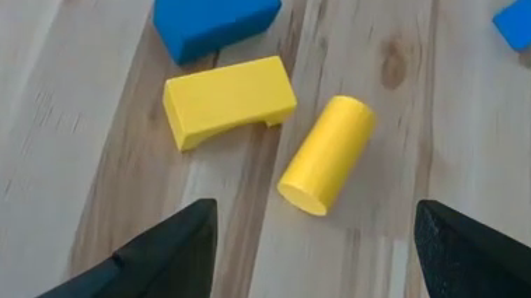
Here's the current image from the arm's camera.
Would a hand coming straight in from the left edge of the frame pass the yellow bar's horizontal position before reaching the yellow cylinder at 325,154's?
yes
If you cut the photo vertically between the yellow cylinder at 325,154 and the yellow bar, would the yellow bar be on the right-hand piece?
no
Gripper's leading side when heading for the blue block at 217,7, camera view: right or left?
left
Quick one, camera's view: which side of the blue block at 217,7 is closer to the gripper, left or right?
right
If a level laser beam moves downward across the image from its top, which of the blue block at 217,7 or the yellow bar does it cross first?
the blue block
